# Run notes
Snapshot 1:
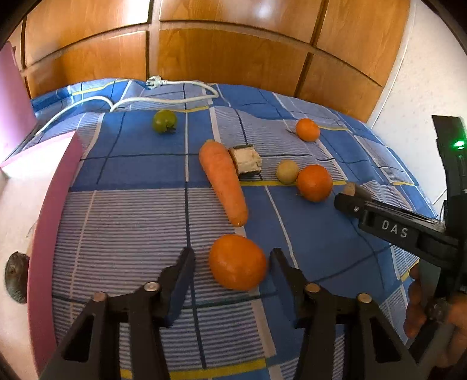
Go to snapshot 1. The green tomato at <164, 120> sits 8.2 inches from the camera.
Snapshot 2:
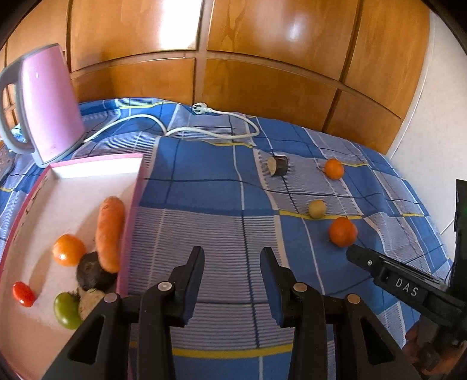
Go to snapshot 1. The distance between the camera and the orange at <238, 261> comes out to 4.0 inches.
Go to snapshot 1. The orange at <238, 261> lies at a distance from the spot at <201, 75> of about 16.5 inches.
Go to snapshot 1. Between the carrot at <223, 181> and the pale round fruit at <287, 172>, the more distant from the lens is the pale round fruit.
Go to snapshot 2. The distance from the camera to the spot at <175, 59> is 13.5 inches.
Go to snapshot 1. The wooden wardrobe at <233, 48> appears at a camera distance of 13.1 inches.
